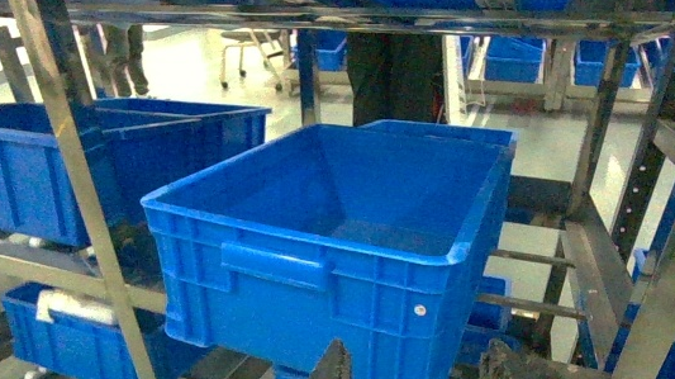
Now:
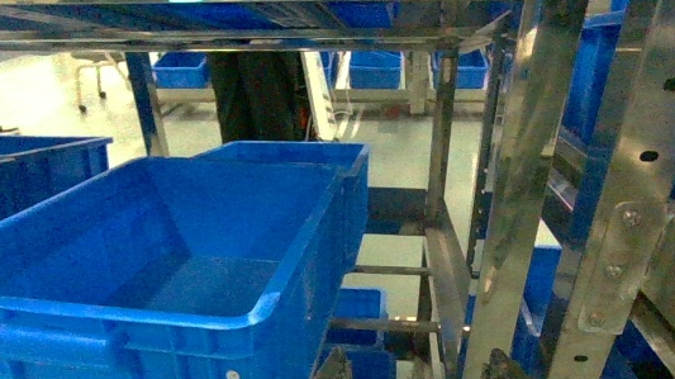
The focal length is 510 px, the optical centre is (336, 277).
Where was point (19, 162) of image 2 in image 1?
[202, 123]
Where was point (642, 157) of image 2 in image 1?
out of view
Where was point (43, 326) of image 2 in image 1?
[267, 247]
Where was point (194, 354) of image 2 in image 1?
[392, 285]
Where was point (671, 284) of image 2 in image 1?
out of view
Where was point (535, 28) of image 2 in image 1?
out of view
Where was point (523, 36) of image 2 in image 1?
out of view
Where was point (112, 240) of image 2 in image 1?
[285, 194]
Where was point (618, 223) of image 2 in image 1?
out of view
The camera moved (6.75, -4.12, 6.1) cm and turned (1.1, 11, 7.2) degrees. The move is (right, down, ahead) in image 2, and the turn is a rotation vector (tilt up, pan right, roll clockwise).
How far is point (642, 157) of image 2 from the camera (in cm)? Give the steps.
Same point in image 1: out of view, so can't triangulate
Estimated depth: about 37.0 cm
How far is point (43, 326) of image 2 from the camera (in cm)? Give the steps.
Same point in image 1: (267, 247)
Lens distortion: small
Without the rotation = (267, 247) rotated by (-1.1, -11, -7.2) degrees = (161, 271)
Disparity in x = 161 - 43 = 118 px
Pixels from centre = 161 - 336 = -175 px
Depth = (focal length * move right - pixels from centre * move ahead) / disparity = (510 * 6.75 - (-175) * 6.1) / 118 = (3442.5 - (-1067.5)) / 118 = 4510 / 118 = 38.2 cm
